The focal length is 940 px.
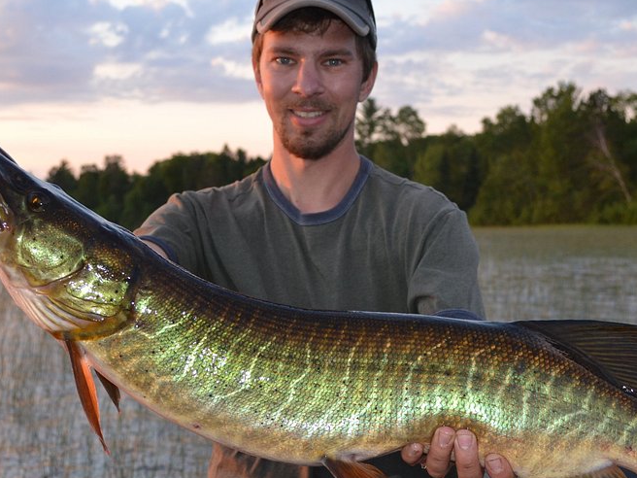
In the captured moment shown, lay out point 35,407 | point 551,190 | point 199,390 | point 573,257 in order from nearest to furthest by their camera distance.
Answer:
point 199,390
point 35,407
point 573,257
point 551,190

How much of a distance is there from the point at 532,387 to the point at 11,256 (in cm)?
134

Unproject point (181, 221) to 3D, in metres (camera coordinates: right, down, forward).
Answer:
(-0.40, -0.05, 2.77)

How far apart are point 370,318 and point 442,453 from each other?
38 centimetres

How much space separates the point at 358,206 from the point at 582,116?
76667 mm

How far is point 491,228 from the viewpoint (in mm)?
71468

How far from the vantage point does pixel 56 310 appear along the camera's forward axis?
7.63 ft

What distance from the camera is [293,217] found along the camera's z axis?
273 cm

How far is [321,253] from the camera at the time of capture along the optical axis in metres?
2.69

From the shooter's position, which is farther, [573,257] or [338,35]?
[573,257]

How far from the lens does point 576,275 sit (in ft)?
79.2

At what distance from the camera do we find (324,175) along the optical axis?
2.76m

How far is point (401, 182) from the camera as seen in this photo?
9.15ft

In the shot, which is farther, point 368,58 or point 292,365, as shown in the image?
point 368,58

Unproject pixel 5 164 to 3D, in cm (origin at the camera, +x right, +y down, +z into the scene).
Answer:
(-80, -19, 241)

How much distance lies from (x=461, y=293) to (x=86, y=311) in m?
0.97

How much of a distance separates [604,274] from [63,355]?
50.9ft

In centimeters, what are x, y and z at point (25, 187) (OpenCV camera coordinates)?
(-74, -13, 238)

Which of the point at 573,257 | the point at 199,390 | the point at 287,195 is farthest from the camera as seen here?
the point at 573,257

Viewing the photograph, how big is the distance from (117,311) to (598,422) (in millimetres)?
1227

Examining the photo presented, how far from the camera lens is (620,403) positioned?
2.31 metres

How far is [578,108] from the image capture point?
250 ft

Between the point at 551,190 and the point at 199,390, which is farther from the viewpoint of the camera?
the point at 551,190
